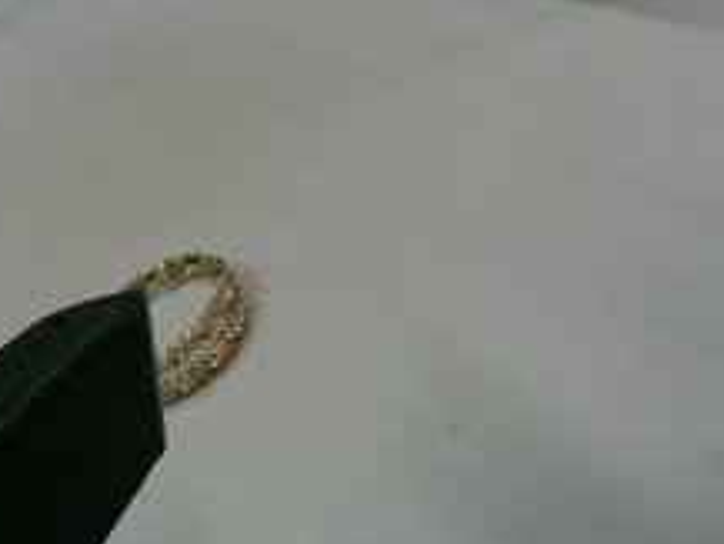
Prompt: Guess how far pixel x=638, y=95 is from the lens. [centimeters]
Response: approx. 19.4 cm

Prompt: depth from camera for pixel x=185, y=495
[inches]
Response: approx. 6.2 in

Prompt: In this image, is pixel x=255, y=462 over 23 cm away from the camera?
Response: no

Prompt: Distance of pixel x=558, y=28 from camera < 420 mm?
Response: yes

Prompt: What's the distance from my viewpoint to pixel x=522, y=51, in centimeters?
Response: approx. 22.6 cm

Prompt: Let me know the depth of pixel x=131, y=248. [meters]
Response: approx. 0.223 m

